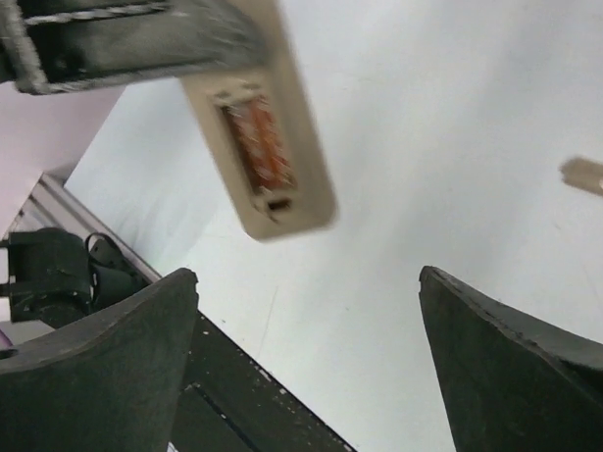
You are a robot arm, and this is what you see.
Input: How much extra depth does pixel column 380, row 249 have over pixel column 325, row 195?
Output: ~20 cm.
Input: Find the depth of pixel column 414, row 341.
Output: ~35 cm.
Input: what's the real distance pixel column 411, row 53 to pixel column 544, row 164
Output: ~18 cm.
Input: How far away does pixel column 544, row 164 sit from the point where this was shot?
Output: ~35 cm.
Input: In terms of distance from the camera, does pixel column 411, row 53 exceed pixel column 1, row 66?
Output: Yes.
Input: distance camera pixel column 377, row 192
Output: ~41 cm.
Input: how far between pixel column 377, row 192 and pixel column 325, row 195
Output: ~23 cm.
